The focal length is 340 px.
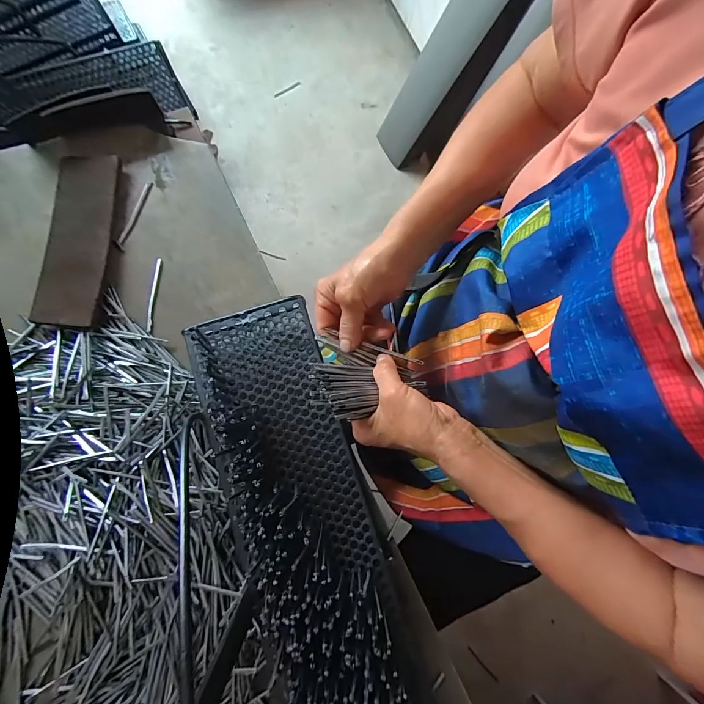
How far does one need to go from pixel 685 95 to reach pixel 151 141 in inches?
24.47

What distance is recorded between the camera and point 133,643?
1.297 ft

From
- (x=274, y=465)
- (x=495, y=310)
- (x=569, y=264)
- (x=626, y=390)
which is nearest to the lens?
(x=626, y=390)

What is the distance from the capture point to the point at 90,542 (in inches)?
15.55

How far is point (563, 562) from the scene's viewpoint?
262 millimetres

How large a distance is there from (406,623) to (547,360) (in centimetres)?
40.7

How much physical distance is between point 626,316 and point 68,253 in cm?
61.6

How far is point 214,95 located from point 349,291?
120.9 centimetres

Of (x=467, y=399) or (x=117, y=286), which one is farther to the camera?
(x=117, y=286)

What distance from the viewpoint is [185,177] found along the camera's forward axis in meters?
0.516

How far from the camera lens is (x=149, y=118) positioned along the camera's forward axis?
52.5cm

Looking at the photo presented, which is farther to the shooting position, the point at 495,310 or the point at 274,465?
the point at 274,465

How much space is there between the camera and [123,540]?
394mm

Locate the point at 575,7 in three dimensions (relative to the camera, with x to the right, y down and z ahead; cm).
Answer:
(14.6, -22.5, 22.4)

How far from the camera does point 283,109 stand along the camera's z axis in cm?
114.1

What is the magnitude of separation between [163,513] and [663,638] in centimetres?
46.3

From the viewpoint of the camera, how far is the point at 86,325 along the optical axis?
442 mm

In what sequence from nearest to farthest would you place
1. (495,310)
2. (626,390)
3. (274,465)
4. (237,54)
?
(626,390), (495,310), (274,465), (237,54)

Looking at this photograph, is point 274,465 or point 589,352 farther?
point 274,465

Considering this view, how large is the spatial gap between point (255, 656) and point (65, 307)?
487 millimetres

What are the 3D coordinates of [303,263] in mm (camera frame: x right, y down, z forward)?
(-150, -272, 1061)

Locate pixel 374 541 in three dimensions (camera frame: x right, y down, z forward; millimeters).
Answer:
(24, 203, 368)

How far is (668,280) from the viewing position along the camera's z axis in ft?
0.481
